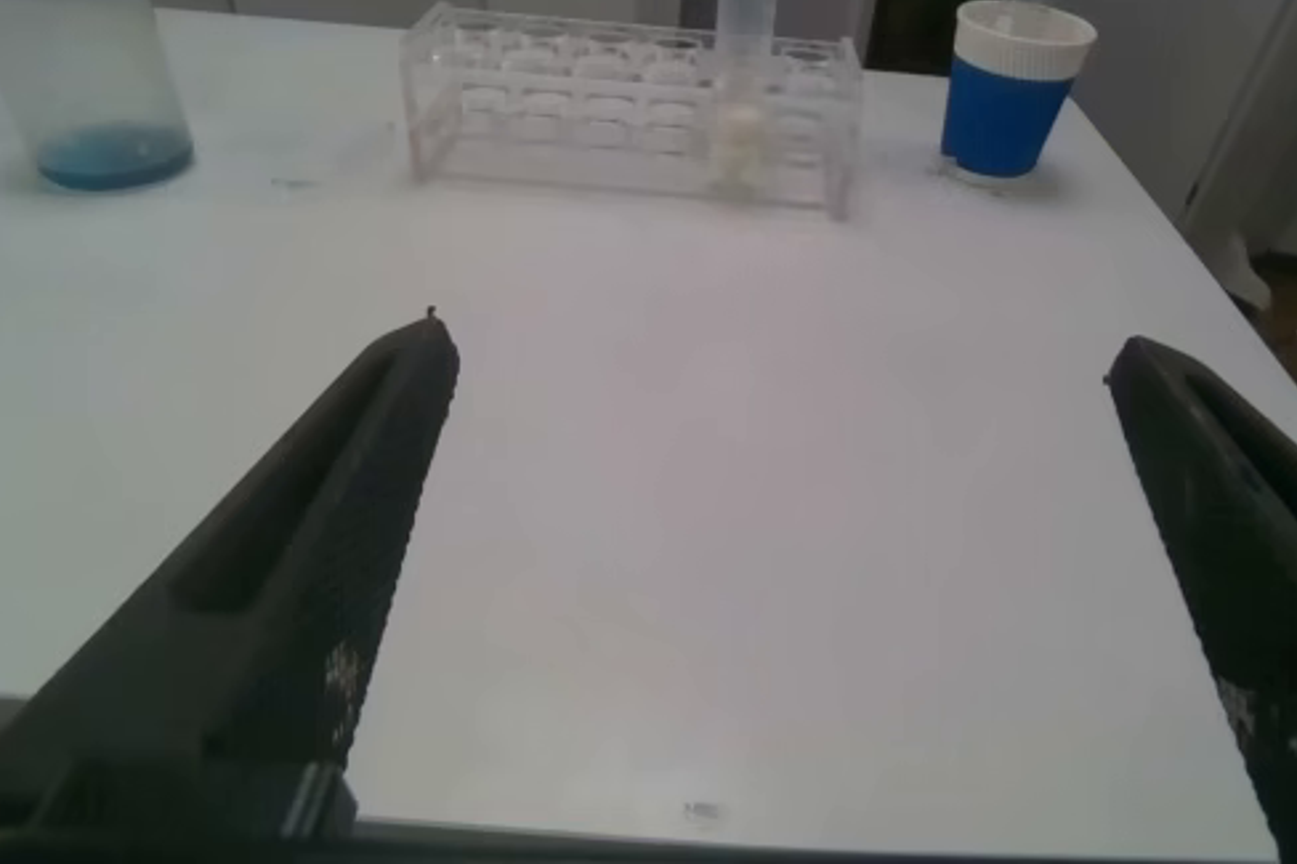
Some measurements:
Edge to edge, how wide is the cup at (1021, 41)?
(A) 20.4 centimeters
(B) 6.4 centimeters
(C) 11.4 centimeters
(D) 36.4 centimeters
(B)
The cup at (1021, 41) is how far from the camera?
(A) 96.8 centimeters
(B) 45.7 centimeters
(B)
wondering how long the cup at (1021, 41) is
(A) 9.8 centimeters
(B) 21.1 centimeters
(C) 45.5 centimeters
(A)
